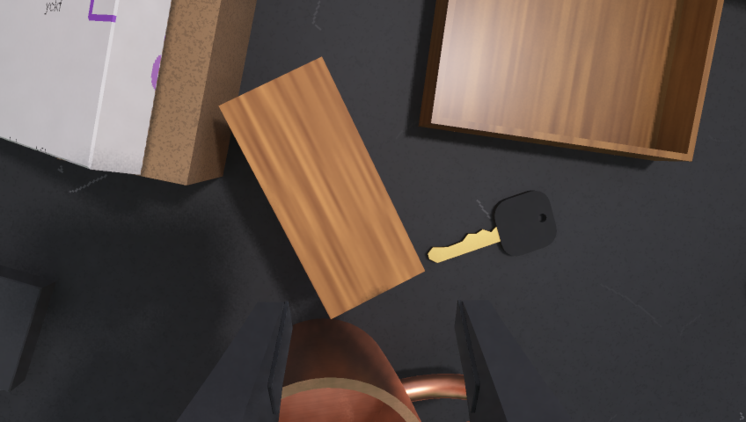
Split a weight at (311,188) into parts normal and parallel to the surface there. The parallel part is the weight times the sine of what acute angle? 0°
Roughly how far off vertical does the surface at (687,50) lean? 0°
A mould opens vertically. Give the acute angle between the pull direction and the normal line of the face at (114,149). 51°
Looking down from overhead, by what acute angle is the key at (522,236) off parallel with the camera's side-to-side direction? 17°
